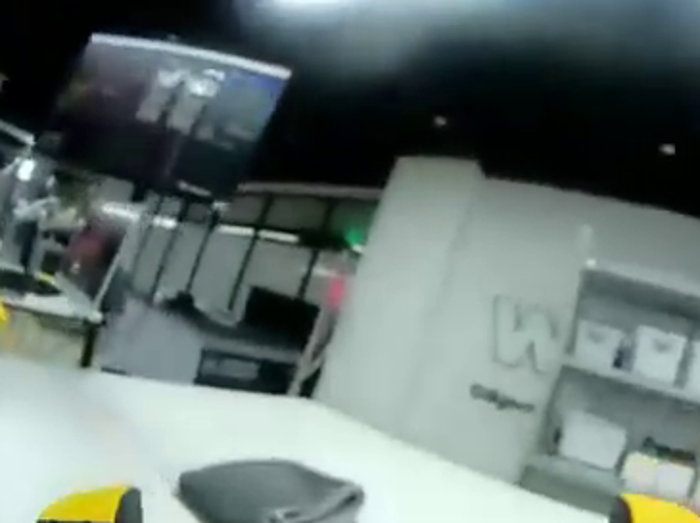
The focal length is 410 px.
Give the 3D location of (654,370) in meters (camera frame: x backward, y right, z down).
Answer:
(-1.594, 1.555, 0.507)

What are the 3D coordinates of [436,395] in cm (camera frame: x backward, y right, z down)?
(-280.0, 62.9, 96.9)

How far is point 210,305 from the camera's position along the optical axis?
16.325 ft

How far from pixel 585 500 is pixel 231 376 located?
8.433 ft

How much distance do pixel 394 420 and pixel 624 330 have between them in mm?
1744

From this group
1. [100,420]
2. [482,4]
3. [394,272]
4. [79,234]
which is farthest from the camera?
[394,272]

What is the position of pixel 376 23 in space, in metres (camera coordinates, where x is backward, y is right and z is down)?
(-2.286, 0.155, -1.533)

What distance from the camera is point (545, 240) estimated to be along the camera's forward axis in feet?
9.182

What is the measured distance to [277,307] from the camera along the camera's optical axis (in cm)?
402.2

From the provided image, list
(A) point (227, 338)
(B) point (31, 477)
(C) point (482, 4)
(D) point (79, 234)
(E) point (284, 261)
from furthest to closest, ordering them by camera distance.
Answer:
1. (E) point (284, 261)
2. (A) point (227, 338)
3. (C) point (482, 4)
4. (D) point (79, 234)
5. (B) point (31, 477)

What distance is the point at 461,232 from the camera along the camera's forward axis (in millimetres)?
3034

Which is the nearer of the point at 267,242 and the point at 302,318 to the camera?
the point at 302,318

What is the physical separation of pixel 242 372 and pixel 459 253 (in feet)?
6.057

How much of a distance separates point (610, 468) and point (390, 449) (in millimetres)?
1696

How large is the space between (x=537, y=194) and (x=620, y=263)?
846 mm

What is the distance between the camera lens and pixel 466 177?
120.81 inches

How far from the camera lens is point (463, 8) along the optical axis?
1925 millimetres

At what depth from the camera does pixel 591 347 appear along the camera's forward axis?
1.962 m

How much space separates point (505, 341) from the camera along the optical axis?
8.855 ft

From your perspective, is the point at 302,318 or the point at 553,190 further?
the point at 302,318

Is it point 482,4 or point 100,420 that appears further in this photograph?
point 482,4

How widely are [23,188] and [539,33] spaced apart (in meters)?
5.872

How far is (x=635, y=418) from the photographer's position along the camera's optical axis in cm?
204.6
